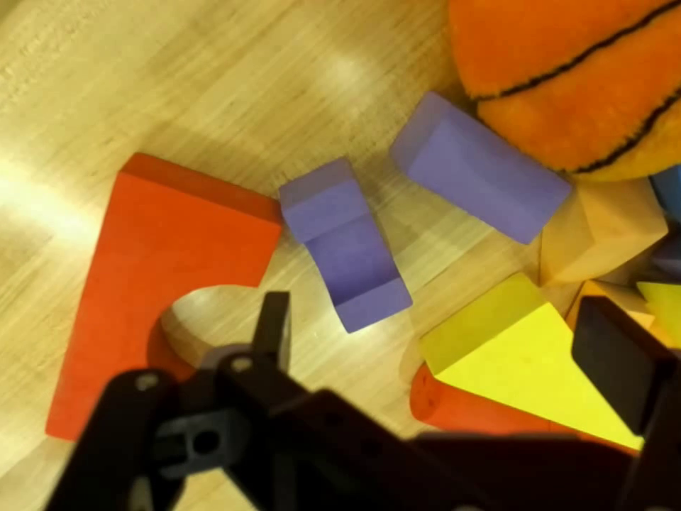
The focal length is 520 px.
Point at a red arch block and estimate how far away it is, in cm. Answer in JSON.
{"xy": [132, 263], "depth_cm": 23.6}
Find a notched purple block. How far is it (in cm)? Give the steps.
Location: (352, 256)
Opposite edges: (308, 173), (377, 321)
Size in the image = √((377 - 308)² + (321 - 173)²) = 163 px
Physical size ≈ 8.1 cm
Distance = focal length · physical size / size in the image = 520 · 8.1 / 163 = 25.8 cm
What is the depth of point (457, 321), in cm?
30.2
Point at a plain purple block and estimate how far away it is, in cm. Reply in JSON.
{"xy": [476, 167], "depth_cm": 23.3}
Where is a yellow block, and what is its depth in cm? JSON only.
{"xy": [522, 362], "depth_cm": 28.7}
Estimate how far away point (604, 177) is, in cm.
20.9
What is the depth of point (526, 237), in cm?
25.2
